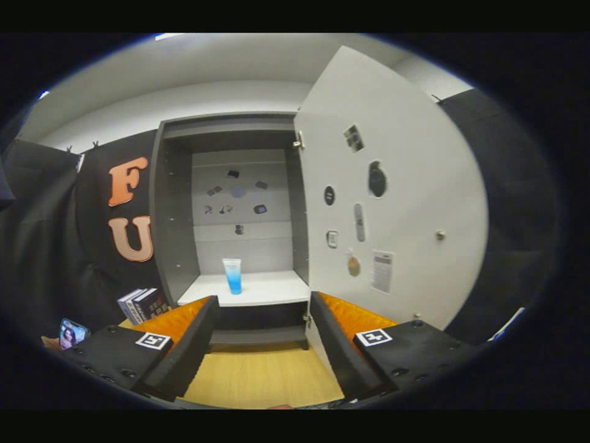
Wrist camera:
Q1. How far would I have to move to get from the spot at pixel [235, 199] to the spot at pixel [235, 237] in a straight line (inches)? Number only.
A1. 6.6

Q2. Where along the depth axis is the spot at pixel [193, 293], counting from the camera (inches)? Number only.
A2. 19.9

Q3. Find the real distance, not the image one, between the spot at pixel [142, 194] and the spot at pixel [243, 298]. Report lengths in inches. Number only.
A3. 32.2

Q4. How far away from the viewer does the spot at pixel [235, 199] sit (inches)? Number only.
A4. 29.7

Q5. Say the depth of the spot at pixel [247, 264]. Report lengths in inches. Number only.
A5. 30.1

Q6. Compare the spot at pixel [243, 298] with the spot at pixel [142, 194]: which one is closer to the camera?
A6. spot at pixel [243, 298]

